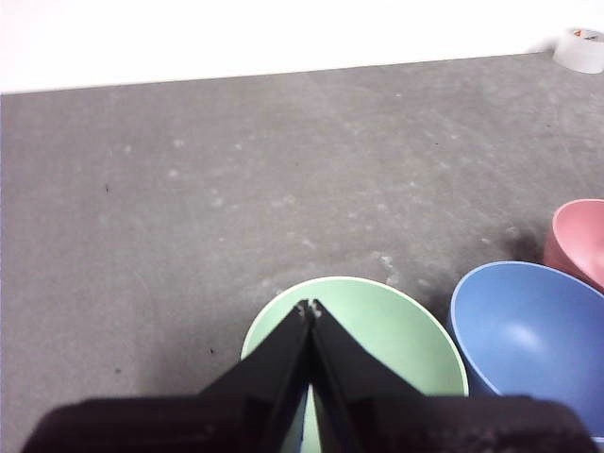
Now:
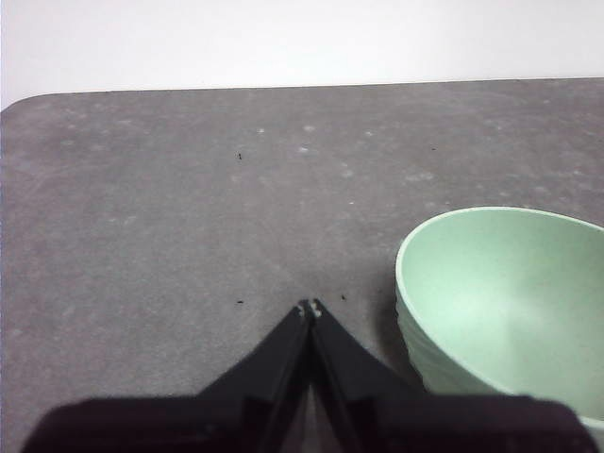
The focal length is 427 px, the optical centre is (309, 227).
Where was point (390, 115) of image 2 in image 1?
[258, 120]
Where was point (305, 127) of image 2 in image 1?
[174, 142]
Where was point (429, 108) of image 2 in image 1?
[296, 108]
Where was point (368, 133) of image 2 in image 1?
[237, 146]
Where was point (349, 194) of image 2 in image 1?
[218, 229]
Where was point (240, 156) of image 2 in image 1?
[107, 187]
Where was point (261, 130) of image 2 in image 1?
[128, 149]
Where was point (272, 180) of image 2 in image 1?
[143, 218]
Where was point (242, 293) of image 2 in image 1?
[119, 360]
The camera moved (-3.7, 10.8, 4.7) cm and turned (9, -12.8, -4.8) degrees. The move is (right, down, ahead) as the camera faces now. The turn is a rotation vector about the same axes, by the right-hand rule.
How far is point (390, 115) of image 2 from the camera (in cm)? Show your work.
Match in image 1: (258, 120)
Lens distortion: small
Without the rotation = (258, 120) rotated by (-9, 12.8, 4.8) degrees = (360, 189)
Disparity in y = 189 - 115 = 74 px
Pixels from centre = 189 - 227 = -38 px
Depth = (focal length * move down - pixels from centre * move ahead) / disparity = (427 * 10.8 - (-38) * 4.7) / 74 = (4611.6 - (-178.6)) / 74 = 4790.2 / 74 = 64.7 cm
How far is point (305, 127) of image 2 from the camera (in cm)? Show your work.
Match in image 1: (174, 142)
Lens distortion: small
Without the rotation = (174, 142) rotated by (-9, 12.8, 4.8) degrees = (280, 206)
Disparity in y = 206 - 127 = 79 px
Pixels from centre = 206 - 227 = -21 px
Depth = (focal length * move down - pixels from centre * move ahead) / disparity = (427 * 10.8 - (-21) * 4.7) / 79 = (4611.6 - (-98.7)) / 79 = 4710.3 / 79 = 59.6 cm
